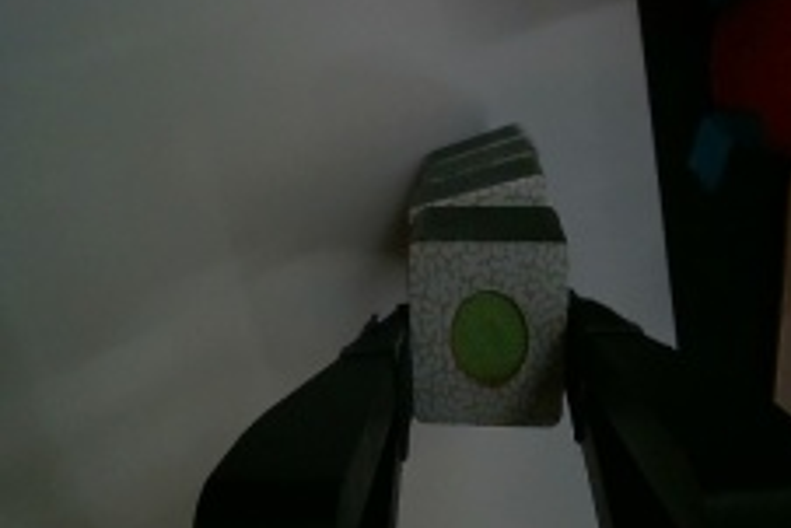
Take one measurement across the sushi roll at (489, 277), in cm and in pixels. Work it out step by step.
True size ~ 3.5 cm
Edges: (407, 277), (565, 277)
Size in the image = 565 - 407 = 158 px
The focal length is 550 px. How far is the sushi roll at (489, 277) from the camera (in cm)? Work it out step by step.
Distance from the camera = focal length * true size / size in the image = 550 * 3.5 / 158 = 12.2 cm
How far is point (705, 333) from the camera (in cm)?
30.2
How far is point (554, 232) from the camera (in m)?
0.126
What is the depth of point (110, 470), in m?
0.181
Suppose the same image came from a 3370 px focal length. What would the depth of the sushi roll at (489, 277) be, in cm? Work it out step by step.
Distance from the camera = focal length * true size / size in the image = 3370 * 3.5 / 158 = 74.7 cm
